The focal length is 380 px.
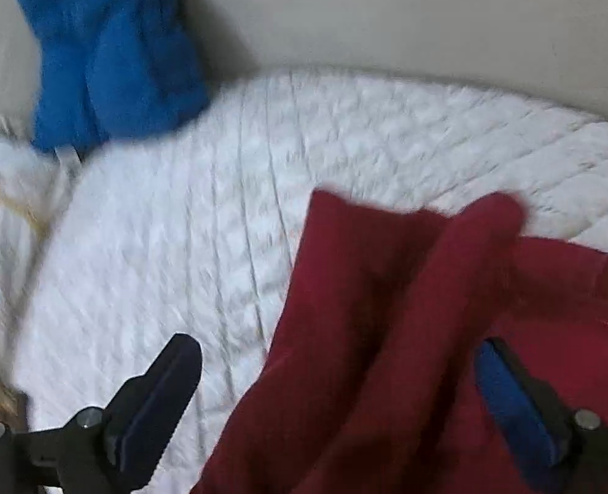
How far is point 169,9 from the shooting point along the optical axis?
37.0cm

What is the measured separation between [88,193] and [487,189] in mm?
533

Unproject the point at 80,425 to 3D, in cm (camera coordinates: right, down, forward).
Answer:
(-5.2, 4.1, 6.9)

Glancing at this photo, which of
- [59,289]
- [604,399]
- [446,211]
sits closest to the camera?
[604,399]

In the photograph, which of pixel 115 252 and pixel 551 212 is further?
pixel 115 252

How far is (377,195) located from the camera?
0.258 m

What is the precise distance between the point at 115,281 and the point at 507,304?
360 millimetres

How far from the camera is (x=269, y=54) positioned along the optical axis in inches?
16.69

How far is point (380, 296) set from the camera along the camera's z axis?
199 millimetres

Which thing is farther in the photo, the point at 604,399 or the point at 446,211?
the point at 446,211

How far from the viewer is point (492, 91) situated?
25.7 cm

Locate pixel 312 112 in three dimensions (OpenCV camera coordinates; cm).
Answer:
(0.6, -12.7, 34.3)

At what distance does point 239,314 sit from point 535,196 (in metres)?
0.218

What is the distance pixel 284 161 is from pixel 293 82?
128 millimetres

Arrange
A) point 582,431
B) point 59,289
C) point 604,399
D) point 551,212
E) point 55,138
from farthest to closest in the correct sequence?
point 55,138 → point 59,289 → point 551,212 → point 604,399 → point 582,431

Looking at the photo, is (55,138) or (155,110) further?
(55,138)

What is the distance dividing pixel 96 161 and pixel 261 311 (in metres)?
0.463

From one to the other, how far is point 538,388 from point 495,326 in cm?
9.7

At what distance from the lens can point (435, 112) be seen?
0.273m

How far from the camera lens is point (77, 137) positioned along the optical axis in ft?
1.784

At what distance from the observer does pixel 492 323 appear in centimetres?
16.7

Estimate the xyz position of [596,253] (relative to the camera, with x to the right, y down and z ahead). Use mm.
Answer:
(153, 5, 155)

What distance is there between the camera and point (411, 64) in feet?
0.996
